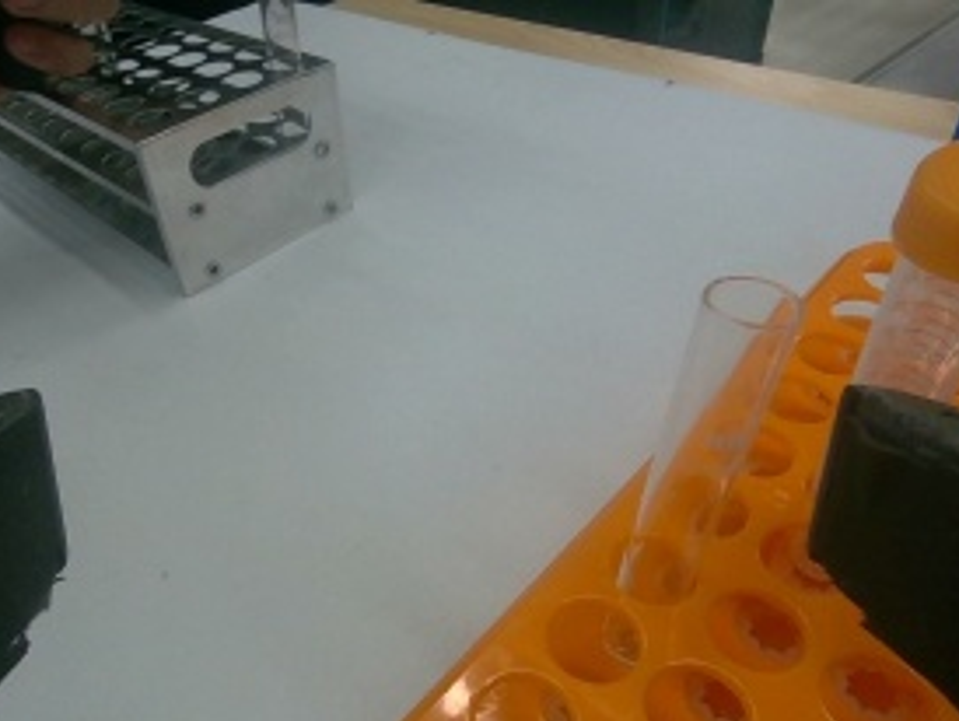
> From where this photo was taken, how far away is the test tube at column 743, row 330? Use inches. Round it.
5
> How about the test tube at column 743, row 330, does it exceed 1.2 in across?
nope
